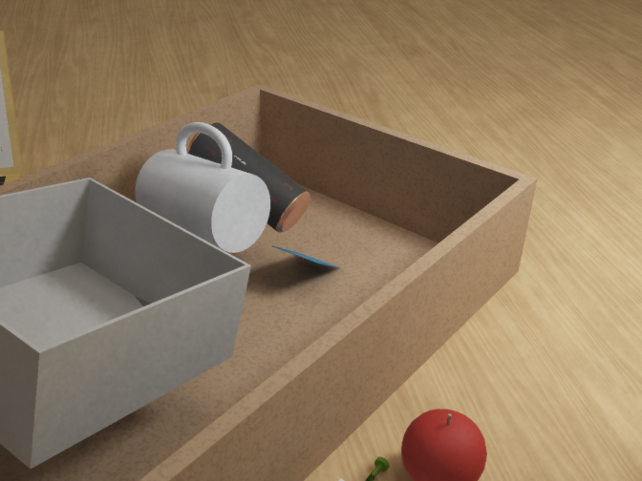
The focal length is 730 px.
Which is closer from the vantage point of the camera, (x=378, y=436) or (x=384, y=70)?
(x=378, y=436)

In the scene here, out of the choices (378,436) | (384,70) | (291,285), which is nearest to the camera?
(378,436)

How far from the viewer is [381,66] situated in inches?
54.72

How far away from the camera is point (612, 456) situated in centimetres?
60.9

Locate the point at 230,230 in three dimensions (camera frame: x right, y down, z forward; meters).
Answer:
(-0.086, -0.010, 0.696)

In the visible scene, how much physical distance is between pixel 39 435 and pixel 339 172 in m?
0.555

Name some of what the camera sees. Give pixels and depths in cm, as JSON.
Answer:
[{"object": "bin", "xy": [57, 293], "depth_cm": 63.6}, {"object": "mug", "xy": [204, 193], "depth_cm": 68.0}]

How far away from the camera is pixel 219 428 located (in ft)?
1.548

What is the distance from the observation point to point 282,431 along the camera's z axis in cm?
52.6

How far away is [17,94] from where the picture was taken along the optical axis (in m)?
1.237

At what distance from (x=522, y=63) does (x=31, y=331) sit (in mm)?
1126

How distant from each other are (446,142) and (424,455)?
2.158 feet

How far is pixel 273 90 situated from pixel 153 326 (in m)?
0.524

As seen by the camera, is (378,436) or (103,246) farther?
(103,246)

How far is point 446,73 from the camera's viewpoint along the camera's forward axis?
4.473ft

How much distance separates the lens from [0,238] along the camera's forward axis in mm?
603

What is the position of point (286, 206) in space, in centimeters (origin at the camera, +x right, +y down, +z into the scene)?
(-3.5, -3.4, 74.0)

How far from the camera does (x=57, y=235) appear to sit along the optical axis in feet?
2.144
